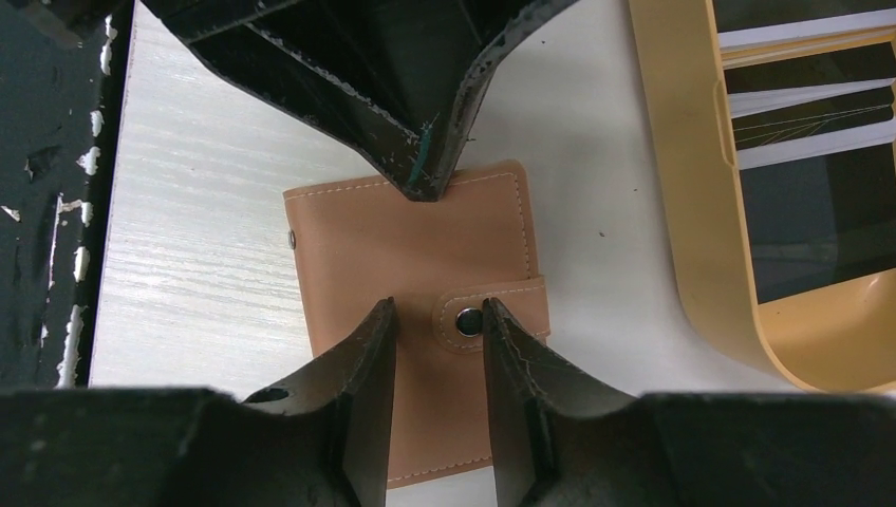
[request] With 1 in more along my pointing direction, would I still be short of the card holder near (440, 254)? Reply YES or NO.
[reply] NO
